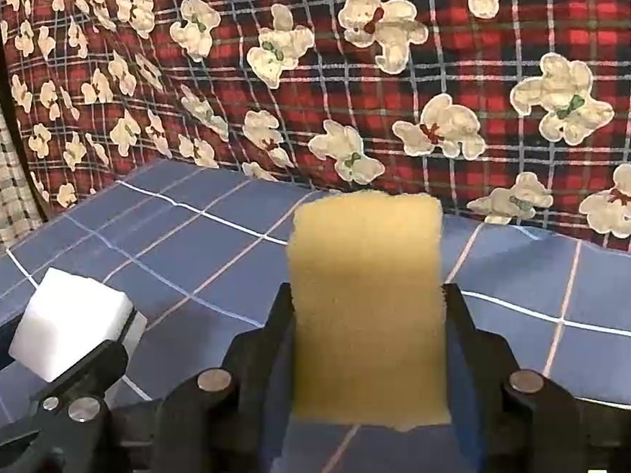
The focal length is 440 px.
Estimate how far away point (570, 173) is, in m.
0.33
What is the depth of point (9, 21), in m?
0.63
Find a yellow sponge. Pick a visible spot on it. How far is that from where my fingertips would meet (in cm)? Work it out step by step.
Where the fingertips would meet: pixel (370, 303), depth ~ 12.9 cm
Yellow sponge: pixel (368, 305), depth ~ 10.7 cm
Ahead = object depth - fingertip depth = 10.7 - 12.9 = -2.2 cm
Right of the fingertips ~ -0.1 cm
Down from the fingertips ~ -0.6 cm
Total distance = sqrt(ahead**2 + right**2 + down**2) = sqrt((-2.2)**2 + (-0.1)**2 + (-0.6)**2) = 2.3 cm
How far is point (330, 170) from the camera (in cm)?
44.2
